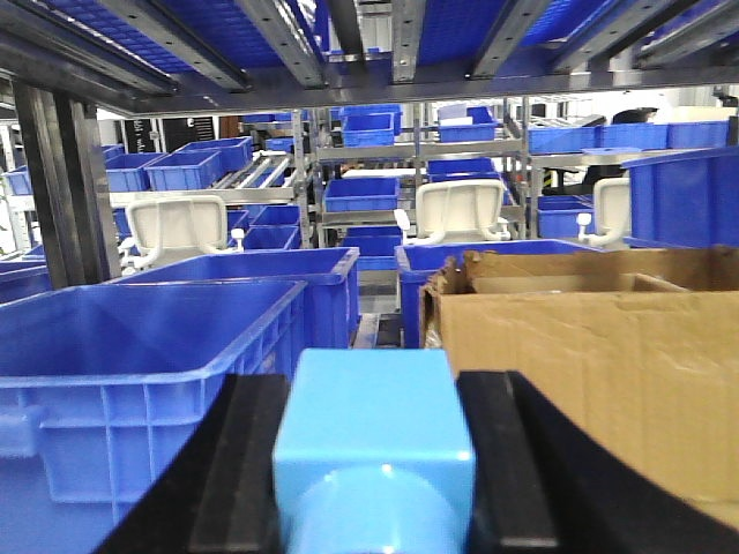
Input: I need to know: is the open cardboard box at <577, 369> over 300 mm from the camera? Reply YES or NO.
Output: YES
Input: I need to know: is the light blue block at <373, 450> over 200 mm from the camera? Reply YES or NO.
Output: NO
Input: I need to know: is point <424, 488> over 36 mm from the camera? Reply YES or NO.
Output: YES
Input: I need to know: is point <273, 332> over 300 mm from the camera? Reply YES or NO.
Output: YES
Input: I need to know: is point <580, 281> over 1000 mm from the camera? Reply YES or NO.
Output: NO
